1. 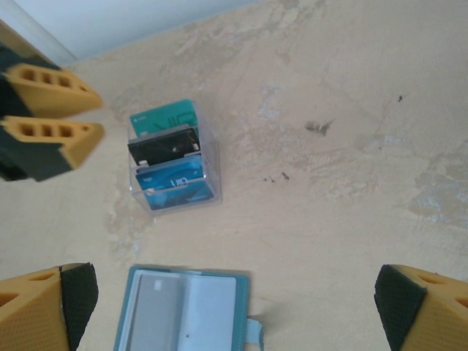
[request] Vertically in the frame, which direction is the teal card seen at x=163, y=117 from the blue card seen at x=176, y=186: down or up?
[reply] Up.
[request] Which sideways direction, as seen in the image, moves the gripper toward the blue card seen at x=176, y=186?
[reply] Left.
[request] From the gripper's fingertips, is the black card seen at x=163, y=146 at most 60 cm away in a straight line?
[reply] Yes.
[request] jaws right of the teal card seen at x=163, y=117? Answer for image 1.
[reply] Yes.
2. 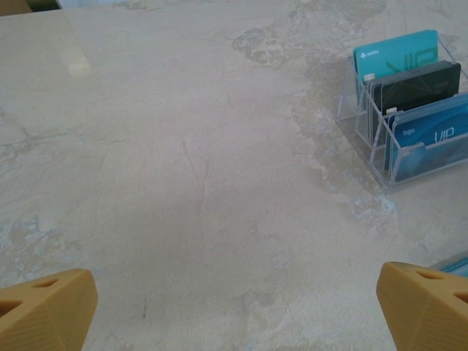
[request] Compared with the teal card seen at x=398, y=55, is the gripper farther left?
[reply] Yes.
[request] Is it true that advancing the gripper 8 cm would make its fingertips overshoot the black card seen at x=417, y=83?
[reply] No.
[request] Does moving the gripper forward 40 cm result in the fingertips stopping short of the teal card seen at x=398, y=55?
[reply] No.
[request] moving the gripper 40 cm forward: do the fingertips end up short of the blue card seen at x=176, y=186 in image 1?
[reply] No.
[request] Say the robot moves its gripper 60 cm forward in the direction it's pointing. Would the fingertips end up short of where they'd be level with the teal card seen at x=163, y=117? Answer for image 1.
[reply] No.
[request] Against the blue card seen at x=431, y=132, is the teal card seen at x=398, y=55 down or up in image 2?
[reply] Up.
